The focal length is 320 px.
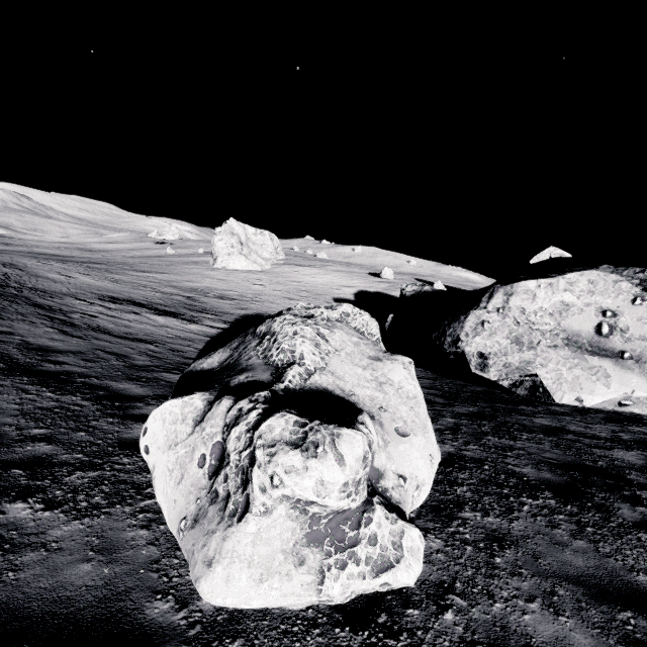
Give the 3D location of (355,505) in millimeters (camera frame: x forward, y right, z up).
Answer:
(2855, 281, -1611)

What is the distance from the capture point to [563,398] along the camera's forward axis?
1120cm

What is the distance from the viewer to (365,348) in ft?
20.9

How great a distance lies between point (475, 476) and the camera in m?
6.27

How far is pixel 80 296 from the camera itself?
18609mm

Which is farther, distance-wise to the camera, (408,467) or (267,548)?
(408,467)

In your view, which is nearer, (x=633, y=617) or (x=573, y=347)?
(x=633, y=617)

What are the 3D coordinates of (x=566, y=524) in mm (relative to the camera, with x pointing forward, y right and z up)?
(5164, 3881, -3203)

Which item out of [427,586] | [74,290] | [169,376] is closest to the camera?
[427,586]

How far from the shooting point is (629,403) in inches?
423

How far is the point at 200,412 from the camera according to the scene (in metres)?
3.95

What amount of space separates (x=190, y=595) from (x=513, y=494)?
17.9ft

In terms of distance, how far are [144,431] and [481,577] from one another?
14.8 feet

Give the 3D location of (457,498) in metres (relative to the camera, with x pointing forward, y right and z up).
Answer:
(5.36, 2.22, -2.91)

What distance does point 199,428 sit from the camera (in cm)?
373

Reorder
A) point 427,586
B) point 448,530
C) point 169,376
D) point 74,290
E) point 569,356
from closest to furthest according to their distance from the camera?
point 427,586, point 448,530, point 169,376, point 569,356, point 74,290

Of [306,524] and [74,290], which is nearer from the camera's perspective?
[306,524]

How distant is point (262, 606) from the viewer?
8.54 feet

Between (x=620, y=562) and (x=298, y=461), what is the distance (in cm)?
515

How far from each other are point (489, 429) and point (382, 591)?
23.4 ft

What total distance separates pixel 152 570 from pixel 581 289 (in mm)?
15026

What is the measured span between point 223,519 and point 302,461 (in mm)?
982

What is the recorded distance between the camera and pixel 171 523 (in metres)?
3.40
